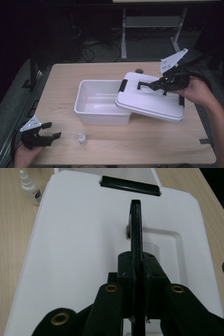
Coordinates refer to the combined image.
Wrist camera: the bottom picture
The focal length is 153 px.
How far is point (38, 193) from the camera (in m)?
0.34
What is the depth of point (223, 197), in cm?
142.8
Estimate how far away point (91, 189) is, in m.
0.15
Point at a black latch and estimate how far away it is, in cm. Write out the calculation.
Position in the image: (130, 185)
Edges: (100, 180), (159, 191)
Size in pixels = √((159 - 100)² + (191 - 180)²) = 60 px
Physical size ≈ 6.6 cm
Distance = focal length · physical size / size in pixels = 153 · 6.6 / 60 = 16.8 cm
